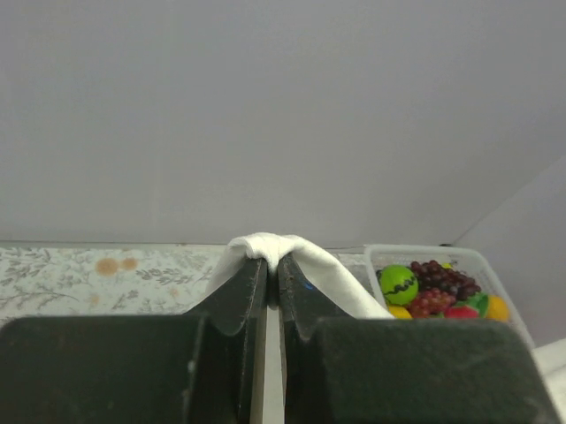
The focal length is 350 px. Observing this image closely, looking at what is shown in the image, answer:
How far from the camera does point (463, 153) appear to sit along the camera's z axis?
2.290 feet

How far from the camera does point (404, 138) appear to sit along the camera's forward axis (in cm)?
63.5

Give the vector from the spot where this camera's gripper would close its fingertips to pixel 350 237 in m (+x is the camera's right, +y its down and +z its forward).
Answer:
(0.189, 0.037, 0.723)

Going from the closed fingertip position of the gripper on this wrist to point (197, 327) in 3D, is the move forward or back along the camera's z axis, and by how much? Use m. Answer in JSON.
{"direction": "back", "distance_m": 0.110}

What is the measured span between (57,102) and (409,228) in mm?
794

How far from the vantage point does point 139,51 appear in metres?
0.429

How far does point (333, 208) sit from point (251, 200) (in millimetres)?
191

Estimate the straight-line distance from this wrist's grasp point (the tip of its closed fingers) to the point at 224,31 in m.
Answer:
0.379

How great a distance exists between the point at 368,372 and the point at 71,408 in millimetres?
26

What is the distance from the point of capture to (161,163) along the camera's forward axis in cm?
57.7

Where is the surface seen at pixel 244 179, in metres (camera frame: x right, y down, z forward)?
(-0.058, -0.066, 0.645)

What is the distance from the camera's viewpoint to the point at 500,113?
0.627m

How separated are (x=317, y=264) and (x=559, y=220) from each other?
0.842m

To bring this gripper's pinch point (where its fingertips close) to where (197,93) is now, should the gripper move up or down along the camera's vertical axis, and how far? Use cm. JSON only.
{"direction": "up", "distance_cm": 19.1}

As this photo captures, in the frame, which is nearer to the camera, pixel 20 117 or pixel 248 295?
pixel 248 295

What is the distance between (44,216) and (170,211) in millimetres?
220

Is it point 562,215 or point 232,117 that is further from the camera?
point 562,215

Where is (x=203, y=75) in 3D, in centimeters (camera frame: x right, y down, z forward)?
(-9.8, -19.0, 46.9)

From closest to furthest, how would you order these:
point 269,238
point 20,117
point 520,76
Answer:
1. point 269,238
2. point 20,117
3. point 520,76

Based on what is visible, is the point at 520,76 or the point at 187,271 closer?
the point at 520,76

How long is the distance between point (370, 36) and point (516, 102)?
1.103ft

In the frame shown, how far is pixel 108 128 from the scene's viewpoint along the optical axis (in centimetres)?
50.6

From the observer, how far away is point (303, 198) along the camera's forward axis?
717mm

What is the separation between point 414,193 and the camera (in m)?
0.775

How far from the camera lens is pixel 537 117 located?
2.134 ft

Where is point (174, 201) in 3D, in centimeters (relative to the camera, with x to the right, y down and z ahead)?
(-19.2, -2.5, 65.7)

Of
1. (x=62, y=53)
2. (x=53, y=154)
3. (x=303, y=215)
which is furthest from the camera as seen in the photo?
(x=303, y=215)
